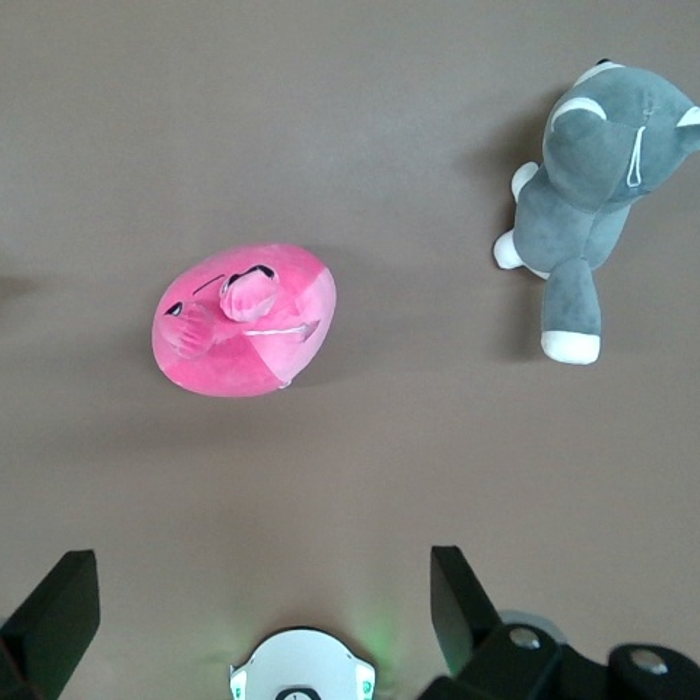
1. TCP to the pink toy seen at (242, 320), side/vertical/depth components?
Roughly 0.034 metres left, 0.051 metres up and 0.300 metres forward.
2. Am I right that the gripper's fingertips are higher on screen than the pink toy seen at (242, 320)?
No.
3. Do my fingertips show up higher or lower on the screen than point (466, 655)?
The fingertips are higher in the image.
